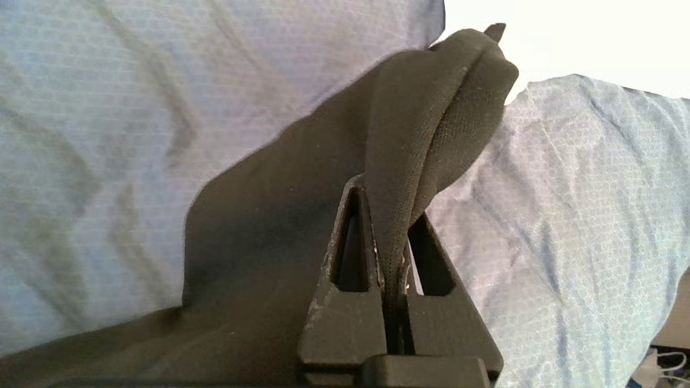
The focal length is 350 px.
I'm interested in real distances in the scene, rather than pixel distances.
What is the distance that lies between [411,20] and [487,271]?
236mm

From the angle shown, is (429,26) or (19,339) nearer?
(19,339)

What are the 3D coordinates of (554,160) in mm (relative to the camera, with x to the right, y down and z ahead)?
(210, -35, 350)

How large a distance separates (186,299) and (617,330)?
0.390 meters

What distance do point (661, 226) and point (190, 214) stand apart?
485 millimetres

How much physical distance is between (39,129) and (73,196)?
45 millimetres

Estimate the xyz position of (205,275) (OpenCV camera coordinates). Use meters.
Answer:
(-0.081, 0.046, 0.197)

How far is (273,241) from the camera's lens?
191 millimetres

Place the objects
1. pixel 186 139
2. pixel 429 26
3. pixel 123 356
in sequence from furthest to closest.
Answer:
pixel 429 26 > pixel 186 139 > pixel 123 356

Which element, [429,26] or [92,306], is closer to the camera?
[92,306]

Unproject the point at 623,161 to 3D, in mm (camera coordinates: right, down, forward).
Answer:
(309, -37, 385)

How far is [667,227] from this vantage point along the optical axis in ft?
1.278

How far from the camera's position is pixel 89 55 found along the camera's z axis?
217 millimetres

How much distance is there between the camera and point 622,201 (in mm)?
372

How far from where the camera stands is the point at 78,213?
204mm

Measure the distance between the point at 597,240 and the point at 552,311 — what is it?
10.0cm

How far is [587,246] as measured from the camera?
33.8cm

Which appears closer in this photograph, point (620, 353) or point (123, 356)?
point (123, 356)

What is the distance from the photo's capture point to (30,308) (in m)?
0.188

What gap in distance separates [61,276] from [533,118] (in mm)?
409

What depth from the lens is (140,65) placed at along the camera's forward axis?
0.747 ft

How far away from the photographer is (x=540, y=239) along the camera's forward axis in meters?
0.318

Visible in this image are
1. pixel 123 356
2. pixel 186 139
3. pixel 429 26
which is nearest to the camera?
pixel 123 356
